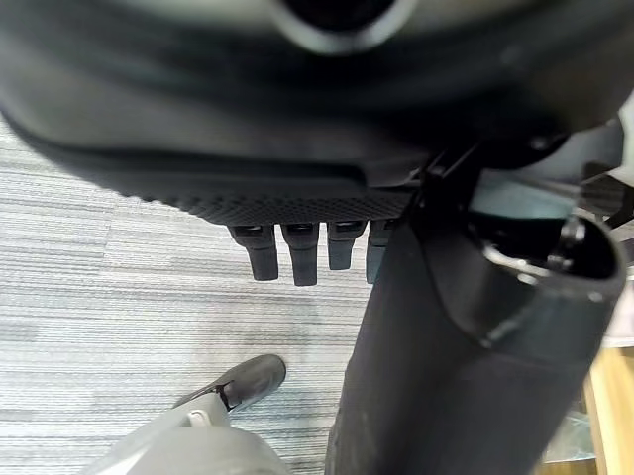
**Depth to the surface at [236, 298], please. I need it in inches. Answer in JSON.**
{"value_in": 21.3}

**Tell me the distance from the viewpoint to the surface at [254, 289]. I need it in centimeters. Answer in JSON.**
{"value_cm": 54.8}

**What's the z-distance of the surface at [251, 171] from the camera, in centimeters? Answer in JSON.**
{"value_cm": 6.2}

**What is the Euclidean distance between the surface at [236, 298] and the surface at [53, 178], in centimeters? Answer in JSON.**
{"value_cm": 36.7}

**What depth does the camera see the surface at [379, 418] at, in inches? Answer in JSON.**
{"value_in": 2.8}

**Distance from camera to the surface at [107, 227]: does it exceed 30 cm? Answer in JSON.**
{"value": true}

